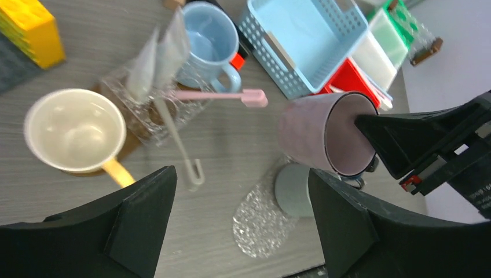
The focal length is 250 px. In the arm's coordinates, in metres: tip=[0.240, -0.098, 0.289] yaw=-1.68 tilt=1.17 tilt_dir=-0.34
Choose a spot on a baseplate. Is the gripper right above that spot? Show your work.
Baseplate: at (19, 69)
Going straight down, the gripper lands at: (156, 189)
Gap right in the image ≈ -0.185 m
Gap up in the image ≈ 0.145 m
Image right, in the arm's axes = (cos(yaw), sin(yaw)) = (cos(-1.68), sin(-1.68)) = (-0.109, -0.994)
Image up, in the arm's axes = (-sin(yaw), cos(yaw)) = (0.994, -0.109)
Move = gap right × image right + gap up × image up = -0.185 × (-0.109, -0.994) + 0.145 × (0.994, -0.109) = (0.164, 0.168) m
Goal = tip + move = (0.240, -0.098) + (0.164, 0.168) = (0.404, 0.070) m
Distance to move = √(0.164² + 0.168²) = 0.235 m
Lined up (within 0.02 m)? 0.235 ≥ 0.02, so no
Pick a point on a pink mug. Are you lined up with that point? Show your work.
Pink mug: at (321, 139)
Going straight down, the gripper lands at: (156, 189)
Gap right in the image ≈ 0.105 m
Gap up in the image ≈ 0.040 m
Image right, in the arm's axes = (cos(yaw), sin(yaw)) = (cos(-1.68), sin(-1.68)) = (-0.109, -0.994)
Image up, in the arm's axes = (-sin(yaw), cos(yaw)) = (0.994, -0.109)
Move = gap right × image right + gap up × image up = 0.105 × (-0.109, -0.994) + 0.040 × (0.994, -0.109) = (0.028, -0.109) m
Goal = tip + move = (0.240, -0.098) + (0.028, -0.109) = (0.268, -0.207) m
Distance to move = √(0.028² + (-0.109)²) = 0.113 m
Lined up (within 0.02 m)? 0.113 ≥ 0.02, so no
